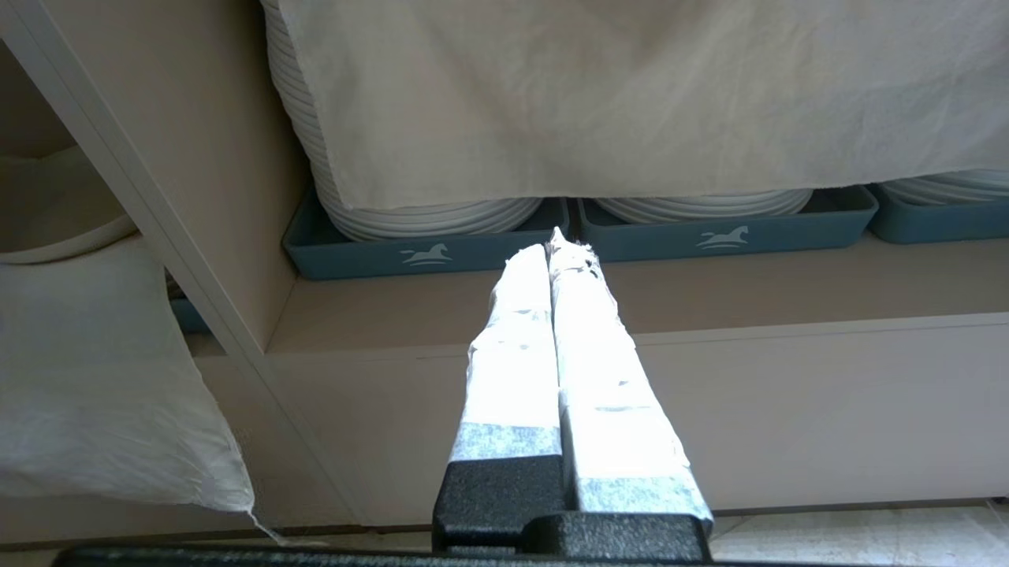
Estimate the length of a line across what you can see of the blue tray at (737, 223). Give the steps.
Physical span ~ 24.5 cm
Edge pixels: (581, 231), (872, 217)
Apparent span = sqrt((872 - 581)**2 + (231 - 217)**2) = 291 px
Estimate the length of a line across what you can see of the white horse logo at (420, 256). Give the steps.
Physical span ~ 3.6 cm
Edge pixels: (403, 260), (442, 253)
Apparent span = sqrt((442 - 403)**2 + (260 - 253)**2) = 40 px
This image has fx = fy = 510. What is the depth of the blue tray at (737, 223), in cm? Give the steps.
Depth = focal length * physical span / apparent span = 510 * 24.5 / 291 = 42.9 cm
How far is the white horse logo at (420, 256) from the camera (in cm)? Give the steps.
Depth = focal length * physical span / apparent span = 510 * 3.6 / 40 = 45.9 cm
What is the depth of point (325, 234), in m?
0.474
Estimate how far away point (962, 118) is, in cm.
36.8
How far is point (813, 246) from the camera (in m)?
0.441
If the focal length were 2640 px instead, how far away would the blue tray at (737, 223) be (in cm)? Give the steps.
Depth = focal length * physical span / apparent span = 2640 * 24.5 / 291 = 222.3 cm
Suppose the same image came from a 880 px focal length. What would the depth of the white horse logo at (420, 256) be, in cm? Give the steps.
Depth = focal length * physical span / apparent span = 880 * 3.6 / 40 = 79.2 cm
